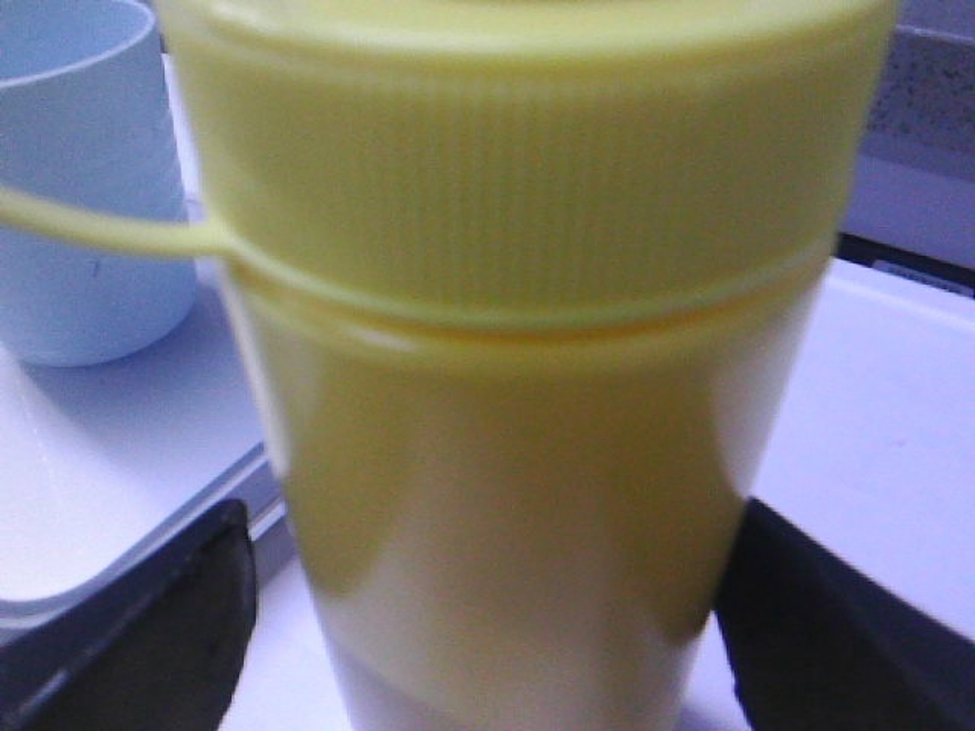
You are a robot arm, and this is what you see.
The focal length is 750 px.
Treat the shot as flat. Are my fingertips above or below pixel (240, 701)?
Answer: above
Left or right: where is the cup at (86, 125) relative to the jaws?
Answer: left
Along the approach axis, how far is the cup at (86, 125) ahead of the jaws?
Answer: 3.1 inches
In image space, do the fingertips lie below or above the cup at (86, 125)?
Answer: below
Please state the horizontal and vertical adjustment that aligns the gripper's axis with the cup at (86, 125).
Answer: 3.6 inches to the left, 2.3 inches up
